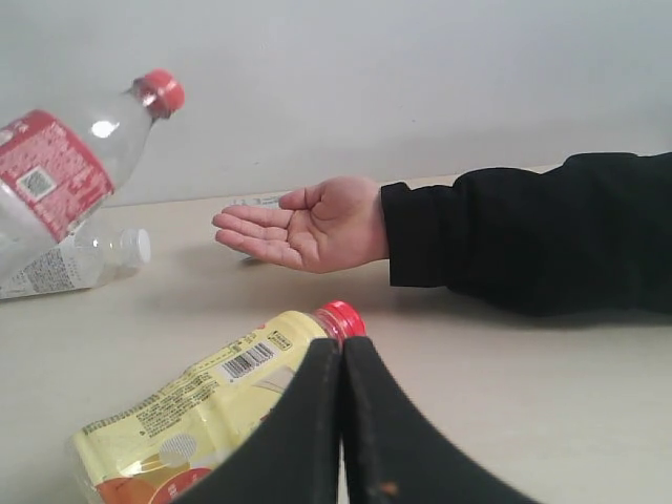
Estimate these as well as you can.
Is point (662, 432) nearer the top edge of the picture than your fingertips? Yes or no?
No.
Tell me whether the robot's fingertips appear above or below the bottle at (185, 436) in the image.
Above.
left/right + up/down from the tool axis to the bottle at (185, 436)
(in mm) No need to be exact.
Left 65 mm; down 86 mm.
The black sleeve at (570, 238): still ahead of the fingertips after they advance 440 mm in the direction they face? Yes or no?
No.
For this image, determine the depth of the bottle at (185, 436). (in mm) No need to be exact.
About 223 mm.
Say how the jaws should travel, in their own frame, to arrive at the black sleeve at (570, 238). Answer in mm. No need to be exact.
Right 162 mm; down 55 mm; forward 229 mm.
